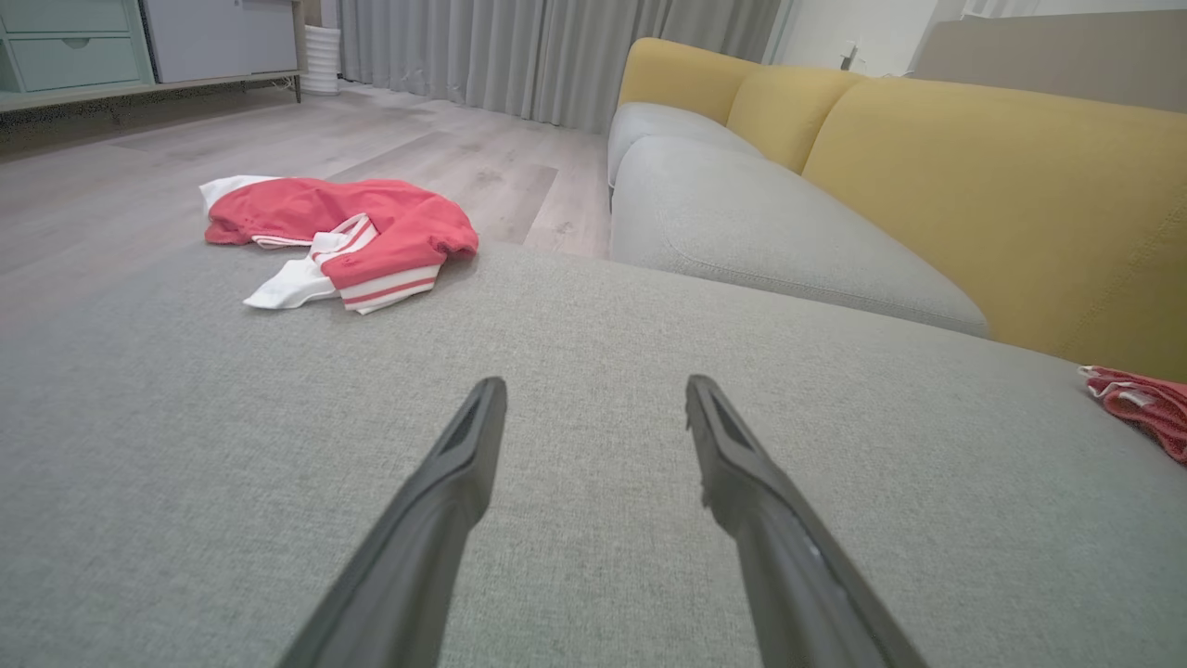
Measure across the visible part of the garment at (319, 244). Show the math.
True size: about 22.0 cm
Endpoints: (208, 242), (476, 249)
Size in pixels = sqrt((476 - 208)^2 + (249 - 242)^2) = 268 px
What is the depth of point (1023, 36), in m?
1.126
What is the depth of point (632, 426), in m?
0.249
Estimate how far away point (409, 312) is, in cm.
30.1
